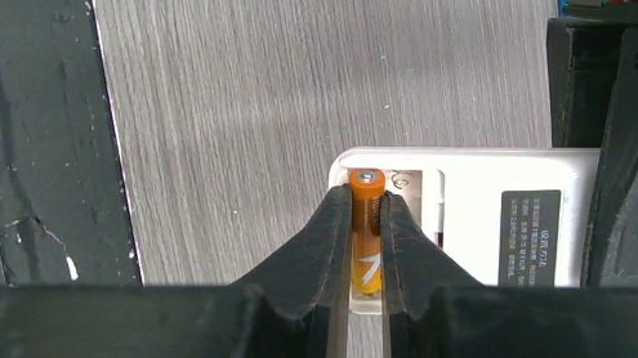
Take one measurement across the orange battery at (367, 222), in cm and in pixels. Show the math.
Actual size ≈ 3.4 cm
Endpoints: (367, 169), (367, 296)
Size in pixels = 296 - 169 = 127 px
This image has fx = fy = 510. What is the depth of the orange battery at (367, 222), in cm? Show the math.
Depth = focal length · actual size / size in pixels = 510 · 3.4 / 127 = 13.7 cm
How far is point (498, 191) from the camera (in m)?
0.146
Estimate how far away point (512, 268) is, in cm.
14.9
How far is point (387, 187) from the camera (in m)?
0.151
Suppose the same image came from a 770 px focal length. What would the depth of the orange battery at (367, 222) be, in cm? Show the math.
Depth = focal length · actual size / size in pixels = 770 · 3.4 / 127 = 20.6 cm
